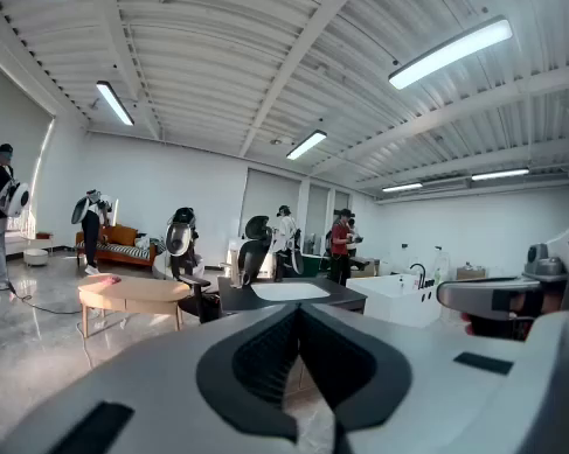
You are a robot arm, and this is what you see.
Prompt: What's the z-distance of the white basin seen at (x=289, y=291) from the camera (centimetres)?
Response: Approx. 100.9cm

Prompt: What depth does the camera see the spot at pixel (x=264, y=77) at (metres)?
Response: Approx. 1.735m

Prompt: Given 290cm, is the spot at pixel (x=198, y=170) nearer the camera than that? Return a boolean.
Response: False

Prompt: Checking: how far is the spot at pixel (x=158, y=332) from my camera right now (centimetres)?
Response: Approx. 142.4cm

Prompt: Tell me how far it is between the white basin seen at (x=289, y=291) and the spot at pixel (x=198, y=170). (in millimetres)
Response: Approx. 3737mm

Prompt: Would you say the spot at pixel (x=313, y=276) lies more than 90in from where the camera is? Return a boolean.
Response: True

